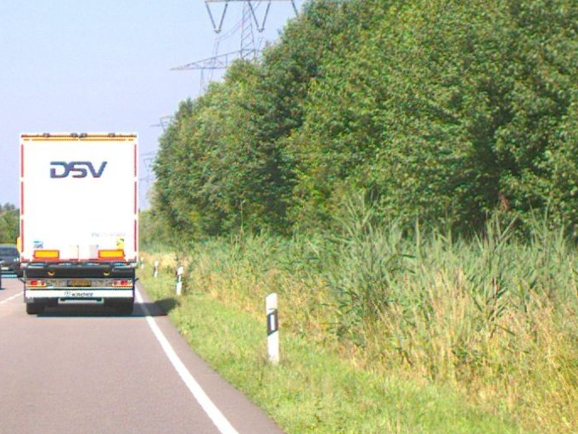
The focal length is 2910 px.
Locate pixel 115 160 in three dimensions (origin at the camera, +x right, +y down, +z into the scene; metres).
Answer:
(-3.70, -1.20, 62.09)

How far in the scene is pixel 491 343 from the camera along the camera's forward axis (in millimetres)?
29455

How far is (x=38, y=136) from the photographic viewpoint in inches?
2432

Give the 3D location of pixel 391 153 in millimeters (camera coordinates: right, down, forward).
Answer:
(2123, -1303, 60499)

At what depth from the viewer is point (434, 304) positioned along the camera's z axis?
3174 cm

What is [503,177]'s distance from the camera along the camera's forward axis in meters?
48.6

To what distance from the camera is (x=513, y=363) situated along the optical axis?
89.7ft

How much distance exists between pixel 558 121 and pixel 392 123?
10906 mm

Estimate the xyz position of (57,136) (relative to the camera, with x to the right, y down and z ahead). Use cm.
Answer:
(-495, -172, 6212)

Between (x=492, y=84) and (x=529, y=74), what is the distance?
2.80 ft

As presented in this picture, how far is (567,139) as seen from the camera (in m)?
47.6

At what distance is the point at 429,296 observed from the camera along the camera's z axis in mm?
32522

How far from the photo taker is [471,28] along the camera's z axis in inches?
1944

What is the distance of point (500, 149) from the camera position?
4787 centimetres

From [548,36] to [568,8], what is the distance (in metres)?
0.59

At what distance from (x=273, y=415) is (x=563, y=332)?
271cm
